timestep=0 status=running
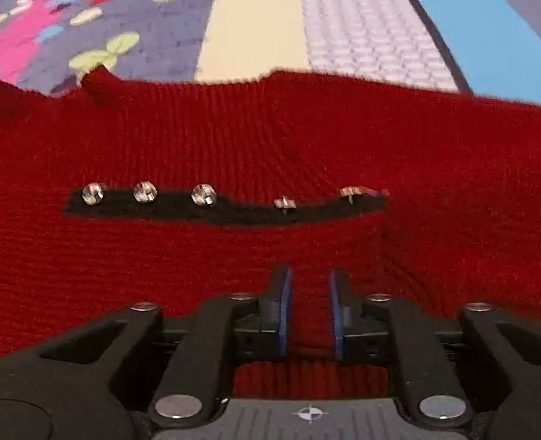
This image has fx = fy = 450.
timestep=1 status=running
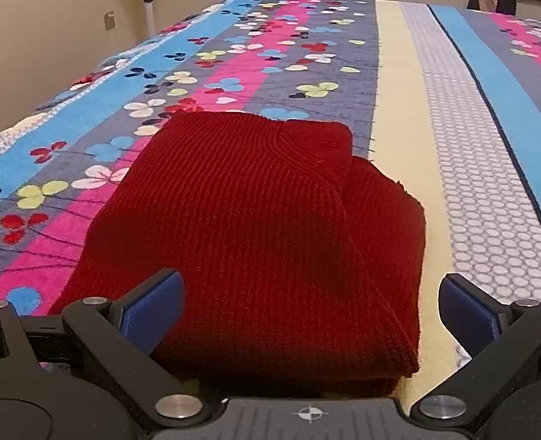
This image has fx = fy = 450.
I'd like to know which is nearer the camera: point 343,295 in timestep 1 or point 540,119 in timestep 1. point 343,295 in timestep 1
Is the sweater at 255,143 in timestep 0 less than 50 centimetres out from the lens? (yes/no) yes
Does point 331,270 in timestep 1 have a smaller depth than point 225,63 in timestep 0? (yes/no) yes
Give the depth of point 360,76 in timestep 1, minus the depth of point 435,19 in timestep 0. 46.4 centimetres
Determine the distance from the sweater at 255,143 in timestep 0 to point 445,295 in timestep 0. 14.1 centimetres
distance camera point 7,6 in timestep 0 57.6 centimetres
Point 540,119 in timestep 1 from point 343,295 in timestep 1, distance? 60.9 centimetres
